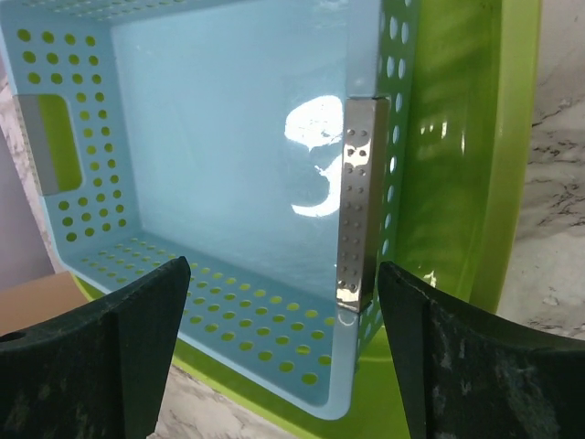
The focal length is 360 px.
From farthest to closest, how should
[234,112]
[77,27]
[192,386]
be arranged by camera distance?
[192,386] > [77,27] > [234,112]

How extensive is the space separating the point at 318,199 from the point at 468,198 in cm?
9.0

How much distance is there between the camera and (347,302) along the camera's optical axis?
13.5 cm

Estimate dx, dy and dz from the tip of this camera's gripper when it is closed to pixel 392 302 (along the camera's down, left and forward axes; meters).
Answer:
(0.008, -0.040, -0.025)

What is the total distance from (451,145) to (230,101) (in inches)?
6.00

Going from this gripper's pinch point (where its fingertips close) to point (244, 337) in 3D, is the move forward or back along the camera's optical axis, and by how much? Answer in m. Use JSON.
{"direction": "forward", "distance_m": 0.070}

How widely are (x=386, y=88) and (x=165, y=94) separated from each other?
0.750 feet

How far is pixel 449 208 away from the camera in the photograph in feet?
0.604

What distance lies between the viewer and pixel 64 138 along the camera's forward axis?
0.297 metres

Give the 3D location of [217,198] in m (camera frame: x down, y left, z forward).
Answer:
(-0.020, 0.064, 0.291)

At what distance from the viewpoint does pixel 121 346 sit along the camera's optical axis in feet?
0.307

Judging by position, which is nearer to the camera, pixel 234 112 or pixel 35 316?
pixel 234 112

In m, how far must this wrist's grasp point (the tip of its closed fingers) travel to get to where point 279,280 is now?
0.127

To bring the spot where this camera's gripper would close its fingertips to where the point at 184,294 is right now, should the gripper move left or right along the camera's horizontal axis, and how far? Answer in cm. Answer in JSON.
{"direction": "left", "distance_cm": 3.9}

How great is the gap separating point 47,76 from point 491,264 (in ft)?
1.084

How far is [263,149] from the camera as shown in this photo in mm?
248

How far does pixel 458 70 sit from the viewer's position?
6.45 inches

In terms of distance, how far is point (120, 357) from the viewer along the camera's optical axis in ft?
0.306

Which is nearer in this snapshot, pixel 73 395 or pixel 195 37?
pixel 73 395

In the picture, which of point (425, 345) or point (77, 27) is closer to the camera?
point (425, 345)

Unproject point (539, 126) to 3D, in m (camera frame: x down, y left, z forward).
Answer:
(-0.043, -0.109, 0.158)

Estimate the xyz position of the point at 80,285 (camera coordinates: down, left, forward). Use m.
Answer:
(0.058, 0.195, 0.323)

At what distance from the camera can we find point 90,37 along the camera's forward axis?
0.290 m

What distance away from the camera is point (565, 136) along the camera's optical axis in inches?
6.07

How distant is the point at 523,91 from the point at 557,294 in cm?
12.6

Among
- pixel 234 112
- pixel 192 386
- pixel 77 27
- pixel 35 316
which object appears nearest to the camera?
pixel 234 112

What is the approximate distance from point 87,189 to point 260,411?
0.240 meters
